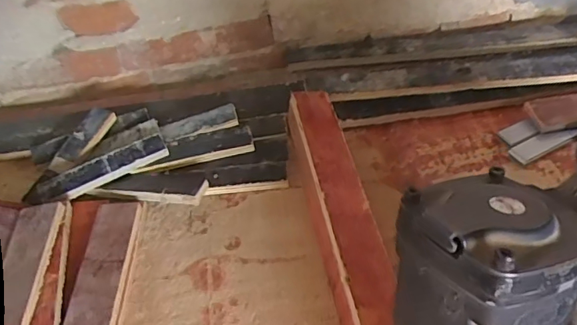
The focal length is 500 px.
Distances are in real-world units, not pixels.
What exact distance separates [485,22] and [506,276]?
768 millimetres

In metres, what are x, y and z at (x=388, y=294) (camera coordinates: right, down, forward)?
(0.093, 0.123, 0.466)

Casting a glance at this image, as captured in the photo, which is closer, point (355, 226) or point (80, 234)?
point (355, 226)

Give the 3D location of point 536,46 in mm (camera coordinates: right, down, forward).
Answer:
(393, -183, 792)

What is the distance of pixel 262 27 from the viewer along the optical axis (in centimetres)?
78.1

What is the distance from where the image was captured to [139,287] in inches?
21.63

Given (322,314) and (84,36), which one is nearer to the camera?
(322,314)

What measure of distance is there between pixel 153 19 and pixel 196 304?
42.3 cm

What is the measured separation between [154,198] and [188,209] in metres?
0.042

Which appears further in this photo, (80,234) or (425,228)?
(80,234)

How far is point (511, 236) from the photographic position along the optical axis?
0.722 feet

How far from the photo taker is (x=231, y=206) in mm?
621

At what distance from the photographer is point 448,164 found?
64.7 cm

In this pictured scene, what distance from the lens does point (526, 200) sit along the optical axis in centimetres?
24.6

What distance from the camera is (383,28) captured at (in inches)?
32.57

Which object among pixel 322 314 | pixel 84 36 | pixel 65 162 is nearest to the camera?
pixel 322 314

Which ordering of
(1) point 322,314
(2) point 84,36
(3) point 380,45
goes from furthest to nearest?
(3) point 380,45
(2) point 84,36
(1) point 322,314

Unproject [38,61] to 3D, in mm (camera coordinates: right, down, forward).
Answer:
(-369, -149, 739)

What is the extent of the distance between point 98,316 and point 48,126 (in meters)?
0.333

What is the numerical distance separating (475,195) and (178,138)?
48.3 centimetres

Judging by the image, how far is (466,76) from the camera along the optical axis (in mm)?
712

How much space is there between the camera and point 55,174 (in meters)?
0.630

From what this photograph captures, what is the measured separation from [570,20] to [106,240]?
809mm
